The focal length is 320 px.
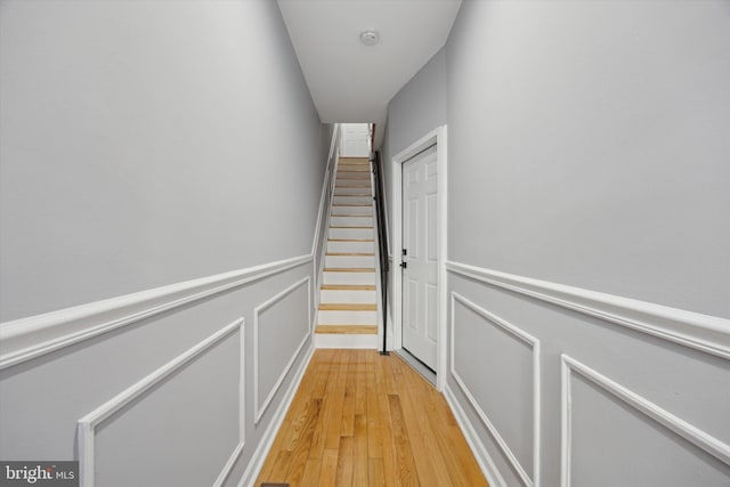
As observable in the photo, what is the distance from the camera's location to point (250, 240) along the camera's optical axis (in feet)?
4.72

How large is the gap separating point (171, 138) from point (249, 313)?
814 millimetres

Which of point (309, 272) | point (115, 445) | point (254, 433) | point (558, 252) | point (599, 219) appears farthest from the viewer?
point (309, 272)

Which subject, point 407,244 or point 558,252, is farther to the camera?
point 407,244

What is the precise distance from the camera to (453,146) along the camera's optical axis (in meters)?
2.08

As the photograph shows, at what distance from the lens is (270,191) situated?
175 cm

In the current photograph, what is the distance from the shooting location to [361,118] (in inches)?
151

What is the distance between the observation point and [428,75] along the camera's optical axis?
2.49 metres

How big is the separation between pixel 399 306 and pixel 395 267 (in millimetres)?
386

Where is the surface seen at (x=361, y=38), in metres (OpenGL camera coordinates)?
(-0.03, 1.46, -2.25)

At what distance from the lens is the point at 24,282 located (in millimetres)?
486

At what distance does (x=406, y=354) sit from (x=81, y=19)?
9.47 ft

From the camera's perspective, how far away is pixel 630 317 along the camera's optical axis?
2.32 feet

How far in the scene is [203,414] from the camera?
40.4 inches

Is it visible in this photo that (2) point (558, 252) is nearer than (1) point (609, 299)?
No

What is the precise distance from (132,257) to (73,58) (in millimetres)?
391

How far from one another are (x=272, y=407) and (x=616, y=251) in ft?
5.66

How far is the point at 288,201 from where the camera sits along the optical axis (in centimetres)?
213

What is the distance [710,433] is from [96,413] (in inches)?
44.5

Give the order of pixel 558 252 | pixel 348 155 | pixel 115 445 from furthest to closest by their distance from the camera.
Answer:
pixel 348 155 > pixel 558 252 > pixel 115 445

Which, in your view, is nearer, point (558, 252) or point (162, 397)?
point (162, 397)

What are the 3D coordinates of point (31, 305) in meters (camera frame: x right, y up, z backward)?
(-0.52, -0.10, -0.50)

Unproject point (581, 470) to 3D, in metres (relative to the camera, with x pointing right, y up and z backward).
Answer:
(0.61, -0.64, -0.89)
